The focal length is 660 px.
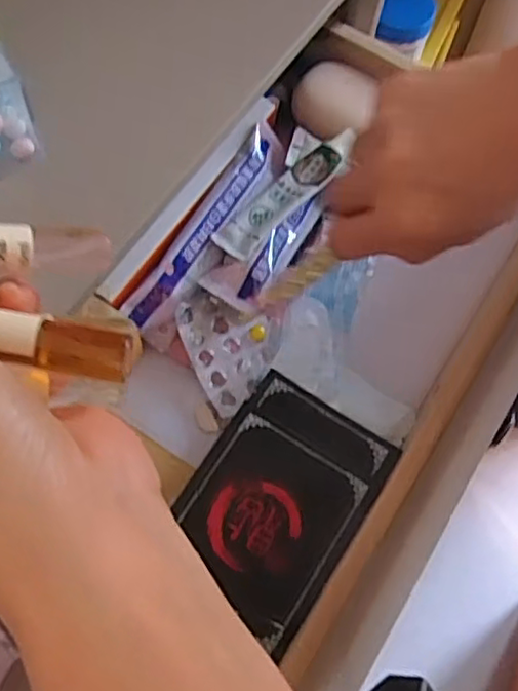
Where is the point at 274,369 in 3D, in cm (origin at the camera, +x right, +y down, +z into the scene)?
(0.9, 1.4, 39.4)

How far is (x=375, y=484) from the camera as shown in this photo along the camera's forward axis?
0.363 meters

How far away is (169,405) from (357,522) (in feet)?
0.445

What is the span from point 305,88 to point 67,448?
366 millimetres

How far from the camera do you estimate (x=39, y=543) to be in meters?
0.133

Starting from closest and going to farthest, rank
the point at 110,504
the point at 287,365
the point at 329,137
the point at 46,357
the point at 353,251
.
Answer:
1. the point at 110,504
2. the point at 46,357
3. the point at 353,251
4. the point at 287,365
5. the point at 329,137

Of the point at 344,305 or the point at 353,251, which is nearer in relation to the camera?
the point at 353,251

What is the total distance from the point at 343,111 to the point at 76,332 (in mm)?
326

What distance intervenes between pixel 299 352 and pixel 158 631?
26.9cm

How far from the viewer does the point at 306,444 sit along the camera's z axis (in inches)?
14.62

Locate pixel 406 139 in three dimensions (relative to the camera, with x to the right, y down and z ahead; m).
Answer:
(0.059, -0.082, 0.269)

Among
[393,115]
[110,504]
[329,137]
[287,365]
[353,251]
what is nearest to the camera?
[110,504]

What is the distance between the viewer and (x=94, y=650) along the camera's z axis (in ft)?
0.442

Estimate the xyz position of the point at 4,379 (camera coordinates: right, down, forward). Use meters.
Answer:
(-0.059, 0.008, 0.153)

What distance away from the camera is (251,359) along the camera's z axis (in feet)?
1.358

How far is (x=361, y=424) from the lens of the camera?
1.268 ft

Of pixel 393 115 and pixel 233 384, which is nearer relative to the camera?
pixel 393 115

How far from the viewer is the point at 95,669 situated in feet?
0.441

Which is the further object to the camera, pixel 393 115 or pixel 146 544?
pixel 393 115

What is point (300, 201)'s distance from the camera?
421mm

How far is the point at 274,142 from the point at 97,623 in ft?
1.225

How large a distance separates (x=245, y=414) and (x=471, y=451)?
0.404 feet

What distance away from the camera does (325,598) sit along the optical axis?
32.5 cm
